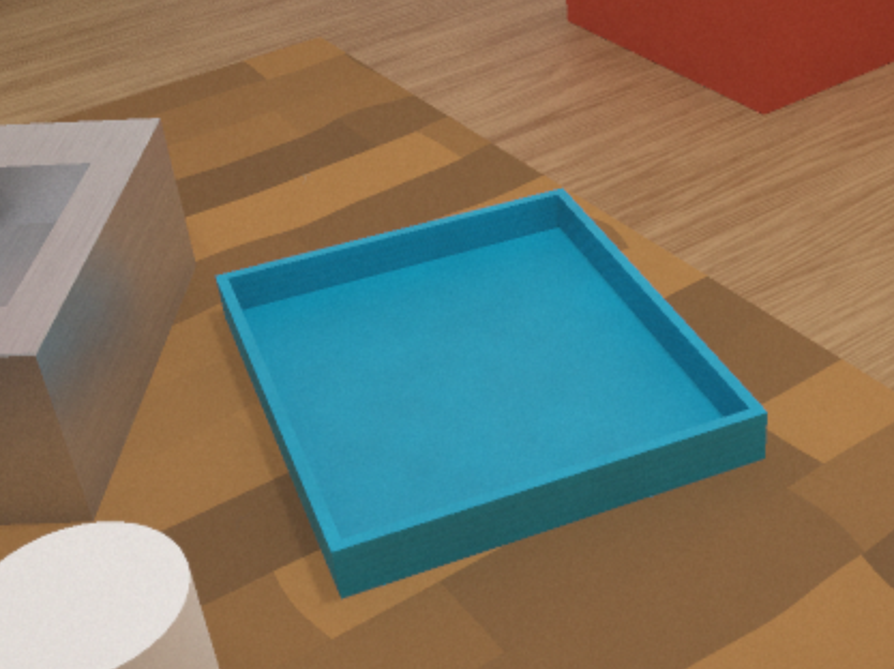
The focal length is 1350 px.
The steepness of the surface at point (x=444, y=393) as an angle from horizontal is 0°.
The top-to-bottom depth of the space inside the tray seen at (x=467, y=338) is 1.4 centimeters.
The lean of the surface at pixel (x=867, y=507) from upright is 90°.
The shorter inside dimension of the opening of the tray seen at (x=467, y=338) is 12.1 centimeters.
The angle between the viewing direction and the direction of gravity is 55°.
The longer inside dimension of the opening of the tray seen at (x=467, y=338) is 14.0 centimeters.
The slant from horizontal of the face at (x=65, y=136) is 0°.
